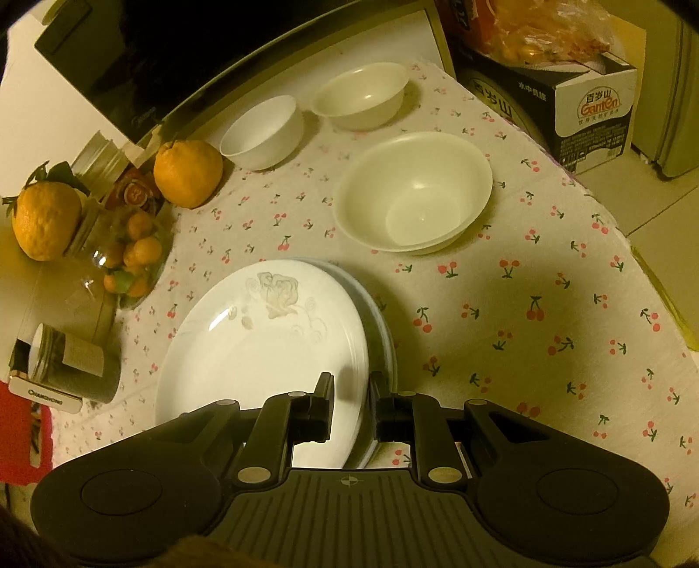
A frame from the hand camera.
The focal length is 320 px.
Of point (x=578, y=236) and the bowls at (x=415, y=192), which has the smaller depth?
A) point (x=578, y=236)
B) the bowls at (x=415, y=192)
A
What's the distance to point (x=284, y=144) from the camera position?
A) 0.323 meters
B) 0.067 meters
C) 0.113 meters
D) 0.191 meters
A
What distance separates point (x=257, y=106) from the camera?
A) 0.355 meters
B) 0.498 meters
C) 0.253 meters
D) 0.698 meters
A
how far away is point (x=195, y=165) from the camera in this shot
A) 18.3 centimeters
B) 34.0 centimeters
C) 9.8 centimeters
B
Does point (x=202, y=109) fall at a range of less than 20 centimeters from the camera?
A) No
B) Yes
A
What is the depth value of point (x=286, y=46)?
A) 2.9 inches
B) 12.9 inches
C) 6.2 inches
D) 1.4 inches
B
